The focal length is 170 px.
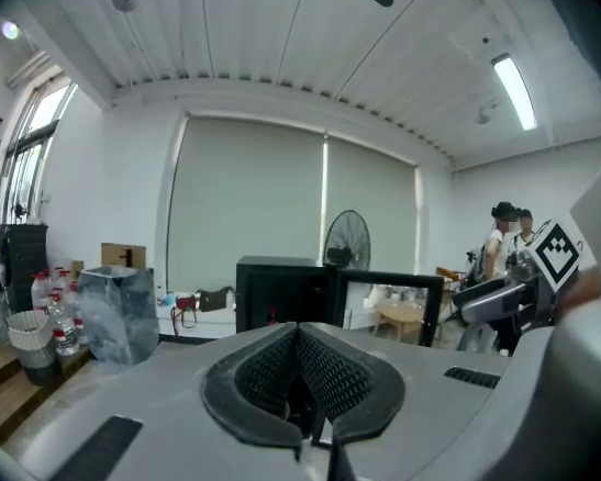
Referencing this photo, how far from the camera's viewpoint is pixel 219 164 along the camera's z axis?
64.05 inches

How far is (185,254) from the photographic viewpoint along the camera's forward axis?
5.077ft

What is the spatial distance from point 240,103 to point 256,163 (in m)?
0.741

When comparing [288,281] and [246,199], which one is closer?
[288,281]

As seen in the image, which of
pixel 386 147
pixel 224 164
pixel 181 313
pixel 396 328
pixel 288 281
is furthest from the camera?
pixel 386 147

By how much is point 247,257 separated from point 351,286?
0.467 metres

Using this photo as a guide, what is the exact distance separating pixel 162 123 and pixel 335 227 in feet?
7.204

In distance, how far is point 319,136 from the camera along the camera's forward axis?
6.388 ft

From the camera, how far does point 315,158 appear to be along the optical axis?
1.937 metres

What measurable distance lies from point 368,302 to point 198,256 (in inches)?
66.22

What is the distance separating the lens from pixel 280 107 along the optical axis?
162.4 cm

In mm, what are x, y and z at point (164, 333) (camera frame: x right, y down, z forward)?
(-1404, 969, 1281)

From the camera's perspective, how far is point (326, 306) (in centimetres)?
64.1

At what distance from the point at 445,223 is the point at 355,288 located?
3.003 m

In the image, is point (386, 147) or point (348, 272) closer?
point (348, 272)

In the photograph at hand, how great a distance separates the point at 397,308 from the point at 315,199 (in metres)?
1.596

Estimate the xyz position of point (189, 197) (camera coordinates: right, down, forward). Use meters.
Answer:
(-1.190, -0.472, 1.550)

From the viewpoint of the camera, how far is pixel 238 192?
1699mm

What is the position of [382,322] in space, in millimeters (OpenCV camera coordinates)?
(315, 311, 561)

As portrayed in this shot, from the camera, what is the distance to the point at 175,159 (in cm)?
144.9

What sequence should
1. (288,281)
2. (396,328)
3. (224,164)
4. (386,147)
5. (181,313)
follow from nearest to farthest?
(396,328) < (288,281) < (181,313) < (224,164) < (386,147)

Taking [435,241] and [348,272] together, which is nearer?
[348,272]

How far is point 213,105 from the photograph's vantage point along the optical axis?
1.438 meters
